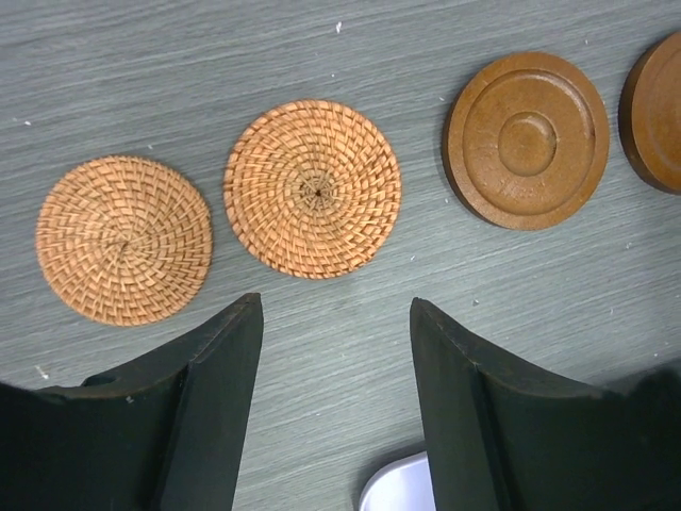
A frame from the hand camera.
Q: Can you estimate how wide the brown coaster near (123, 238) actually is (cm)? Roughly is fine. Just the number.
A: 10
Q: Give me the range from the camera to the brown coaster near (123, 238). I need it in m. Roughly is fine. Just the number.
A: 0.24
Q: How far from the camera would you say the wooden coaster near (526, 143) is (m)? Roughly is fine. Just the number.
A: 0.27
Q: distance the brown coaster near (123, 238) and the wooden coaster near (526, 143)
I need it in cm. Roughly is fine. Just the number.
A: 25
